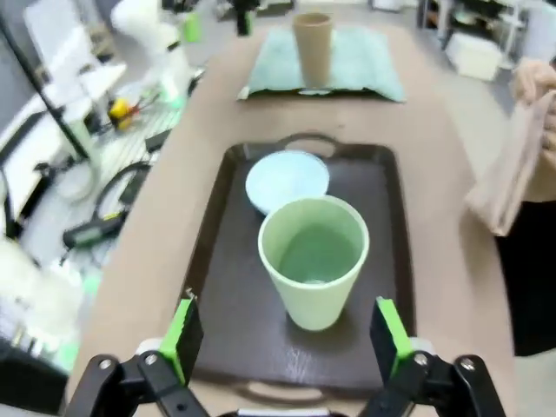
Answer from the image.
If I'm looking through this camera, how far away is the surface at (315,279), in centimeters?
36.8

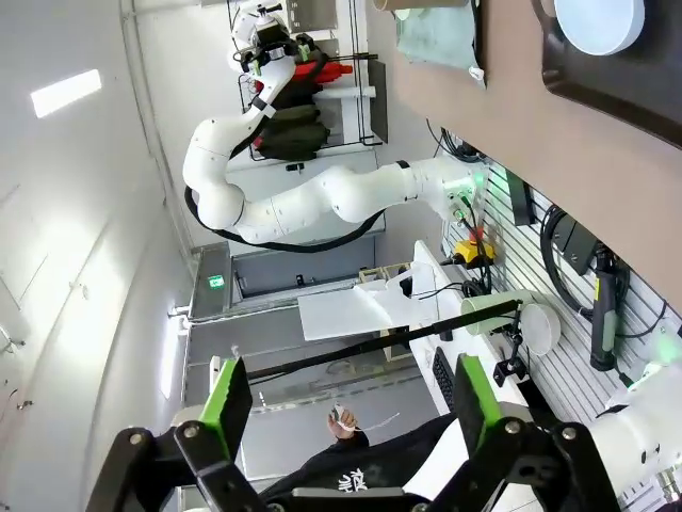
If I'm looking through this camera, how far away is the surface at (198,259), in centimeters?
473.4

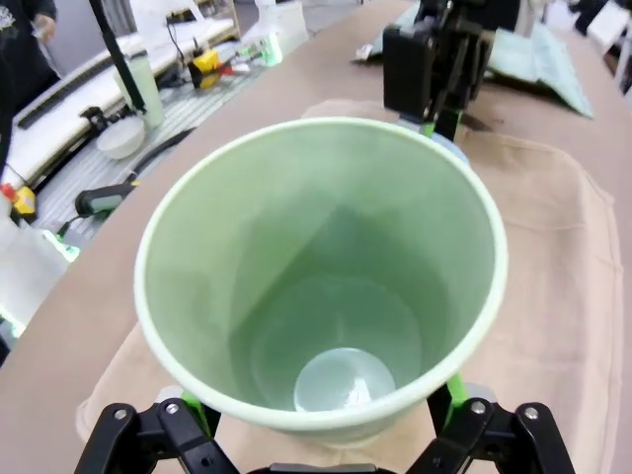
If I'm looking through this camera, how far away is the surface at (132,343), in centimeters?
22.1

